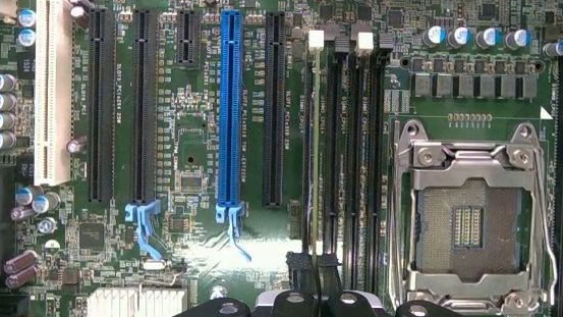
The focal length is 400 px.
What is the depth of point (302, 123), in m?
0.194
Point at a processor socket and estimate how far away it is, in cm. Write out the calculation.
Location: (475, 219)
Opposite edges: (470, 312), (474, 143)
Apparent size = √((474 − 470)² + (312 − 143)²) = 169 px
Physical size ≈ 8.2 cm
Distance = focal length × physical size / apparent size = 400 × 8.2 / 169 = 19.4 cm
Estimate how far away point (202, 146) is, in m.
0.193
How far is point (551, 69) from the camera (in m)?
0.196
